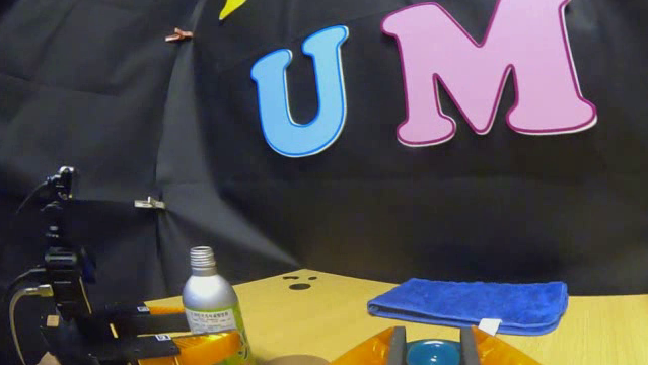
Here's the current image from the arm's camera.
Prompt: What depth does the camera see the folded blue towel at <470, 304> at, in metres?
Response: About 0.518 metres

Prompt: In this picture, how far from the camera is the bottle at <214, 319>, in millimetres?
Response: About 312 millimetres

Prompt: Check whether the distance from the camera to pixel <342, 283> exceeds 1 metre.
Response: No

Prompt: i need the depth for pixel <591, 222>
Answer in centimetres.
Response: About 43.3 centimetres

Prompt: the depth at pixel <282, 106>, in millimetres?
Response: About 920 millimetres

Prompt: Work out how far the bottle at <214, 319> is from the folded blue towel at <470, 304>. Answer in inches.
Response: About 17.6 inches

